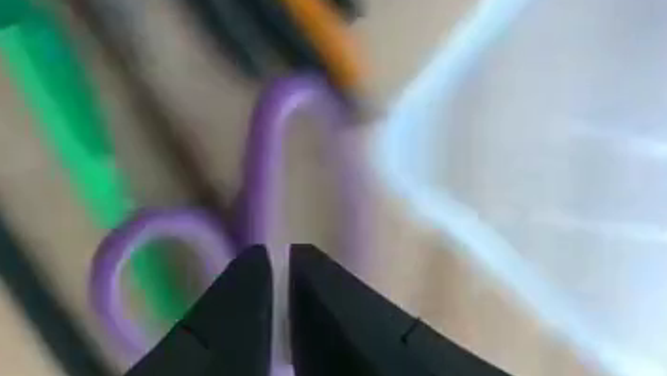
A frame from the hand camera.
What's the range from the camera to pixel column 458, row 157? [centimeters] 19.2 cm
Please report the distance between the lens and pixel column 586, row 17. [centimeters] 19.9 cm
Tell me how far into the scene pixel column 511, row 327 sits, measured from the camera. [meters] 0.201 m
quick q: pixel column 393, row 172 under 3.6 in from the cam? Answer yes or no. no
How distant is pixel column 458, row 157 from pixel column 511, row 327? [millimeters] 56 mm
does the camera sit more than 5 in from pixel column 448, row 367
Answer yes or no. no
